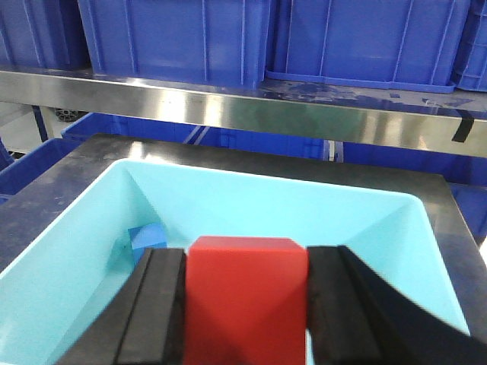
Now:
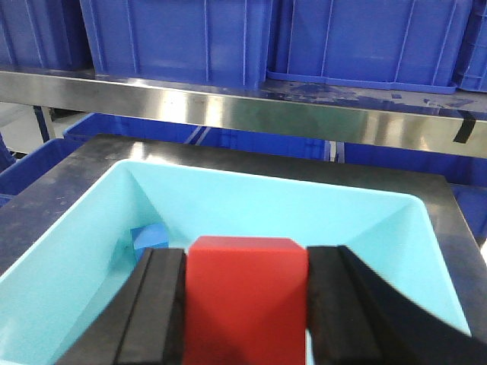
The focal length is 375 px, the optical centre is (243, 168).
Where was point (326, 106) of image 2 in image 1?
[324, 105]
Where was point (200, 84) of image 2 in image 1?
[198, 83]
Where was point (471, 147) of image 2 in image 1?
[469, 146]
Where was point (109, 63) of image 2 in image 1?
[107, 63]
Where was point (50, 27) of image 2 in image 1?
[48, 27]
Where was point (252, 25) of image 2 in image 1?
[250, 24]
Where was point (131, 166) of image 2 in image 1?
[129, 165]
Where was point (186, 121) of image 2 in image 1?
[185, 120]
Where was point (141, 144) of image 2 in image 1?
[139, 143]
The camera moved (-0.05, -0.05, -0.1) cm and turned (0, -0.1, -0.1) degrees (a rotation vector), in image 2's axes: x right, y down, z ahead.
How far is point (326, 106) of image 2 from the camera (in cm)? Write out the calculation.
In image 1: (324, 105)
Lens distortion: small
With the camera's turn undone = (324, 105) rotated by (0, 0.1, 0.1) degrees = (325, 105)
Parallax in x = 325 − 326 = -1 px, too small to triangulate
Depth ≈ 57.1 cm
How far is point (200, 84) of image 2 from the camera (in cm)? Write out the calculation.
In image 1: (198, 83)
Lens distortion: small
With the camera's turn undone = (198, 83) rotated by (0, 0.1, 0.1) degrees = (199, 83)
Parallax in x = 199 − 200 = -1 px, too small to triangulate
Depth ≈ 66.3 cm
